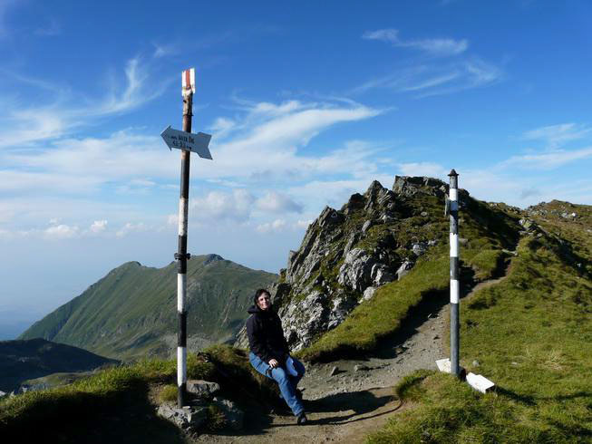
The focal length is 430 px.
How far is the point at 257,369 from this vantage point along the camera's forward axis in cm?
1234

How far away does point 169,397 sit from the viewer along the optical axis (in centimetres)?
1107

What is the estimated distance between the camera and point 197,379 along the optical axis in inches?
487

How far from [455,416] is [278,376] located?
4.48 meters

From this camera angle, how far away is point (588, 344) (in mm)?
19031

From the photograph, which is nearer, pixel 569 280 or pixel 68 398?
pixel 68 398

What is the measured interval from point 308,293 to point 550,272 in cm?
1929

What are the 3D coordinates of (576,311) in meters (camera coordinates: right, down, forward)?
(16.42, 5.24, 25.14)

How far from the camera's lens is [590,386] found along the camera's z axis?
13336 millimetres

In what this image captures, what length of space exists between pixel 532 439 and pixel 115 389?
10.1 metres

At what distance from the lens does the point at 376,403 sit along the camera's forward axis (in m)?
12.7

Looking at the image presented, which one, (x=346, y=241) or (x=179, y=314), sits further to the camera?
(x=346, y=241)

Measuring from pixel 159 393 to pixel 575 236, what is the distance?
220ft

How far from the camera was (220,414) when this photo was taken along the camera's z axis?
1054 centimetres

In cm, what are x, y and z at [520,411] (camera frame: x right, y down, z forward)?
(560, 473, 1067)

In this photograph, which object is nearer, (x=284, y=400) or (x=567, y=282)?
(x=284, y=400)

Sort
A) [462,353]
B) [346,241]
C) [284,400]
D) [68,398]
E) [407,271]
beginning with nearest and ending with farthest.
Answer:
[68,398] < [284,400] < [462,353] < [407,271] < [346,241]

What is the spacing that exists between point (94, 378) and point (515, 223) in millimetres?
56309

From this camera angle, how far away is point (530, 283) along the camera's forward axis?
29828 millimetres

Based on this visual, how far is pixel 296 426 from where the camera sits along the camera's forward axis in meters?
11.0

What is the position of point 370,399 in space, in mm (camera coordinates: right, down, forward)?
(2319, 5528, 13375)

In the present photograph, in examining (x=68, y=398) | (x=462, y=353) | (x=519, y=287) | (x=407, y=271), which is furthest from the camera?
(x=407, y=271)

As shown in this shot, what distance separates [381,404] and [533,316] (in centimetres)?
1557
